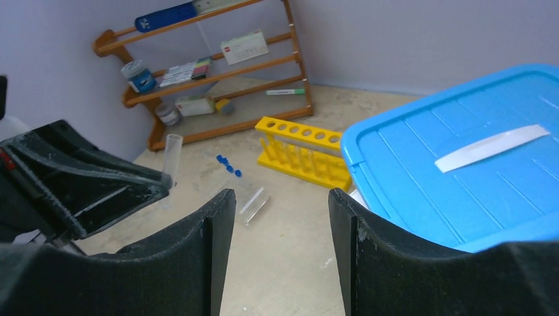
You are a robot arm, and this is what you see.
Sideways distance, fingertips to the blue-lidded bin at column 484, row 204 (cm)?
21.3 cm right to line up with the blue-lidded bin at column 484, row 204.
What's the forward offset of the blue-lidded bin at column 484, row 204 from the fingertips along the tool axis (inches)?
I'd say 2.8 in.
